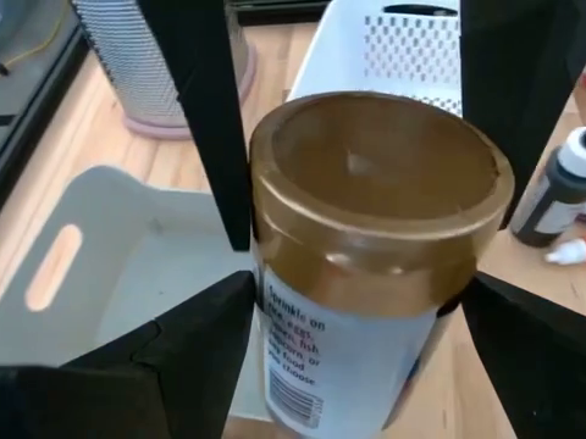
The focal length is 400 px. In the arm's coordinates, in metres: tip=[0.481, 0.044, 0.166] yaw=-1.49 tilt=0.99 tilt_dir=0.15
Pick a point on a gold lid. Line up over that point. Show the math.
Gold lid: at (376, 183)
Spot straight below the gripper: (360, 291)
Error right in the picture ≈ 0.005 m
Error up in the picture ≈ 0.014 m
Picture right, in the arm's axes = (cos(yaw), sin(yaw)) = (cos(-1.49), sin(-1.49)) = (0.081, -0.997)
Picture up, in the arm's axes = (-sin(yaw), cos(yaw)) = (0.997, 0.081)
Move = error right × picture right + error up × picture up = 0.005 × (0.081, -0.997) + 0.014 × (0.997, 0.081) = (0.014, -0.004) m
Target = tip + move = (0.481, 0.044) + (0.014, -0.004) = (0.495, 0.040) m
Length of the move = √(0.014² + (-0.004)²) = 0.015 m
Lined up already (within 0.02 m)? 0.015 < 0.02, so yes
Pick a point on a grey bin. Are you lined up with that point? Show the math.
Grey bin: at (90, 257)
Spot straight below the gripper: (360, 291)
Error right in the picture ≈ -0.188 m
Error up in the picture ≈ 0.093 m
Picture right, in the arm's axes = (cos(yaw), sin(yaw)) = (cos(-1.49), sin(-1.49)) = (0.081, -0.997)
Picture up, in the arm's axes = (-sin(yaw), cos(yaw)) = (0.997, 0.081)
Move = error right × picture right + error up × picture up = -0.188 × (0.081, -0.997) + 0.093 × (0.997, 0.081) = (0.077, 0.195) m
Target = tip + move = (0.481, 0.044) + (0.077, 0.195) = (0.558, 0.239) m
Length of the move = √(0.077² + 0.195²) = 0.210 m
Lined up (within 0.02 m)? 0.210 ≥ 0.02, so no
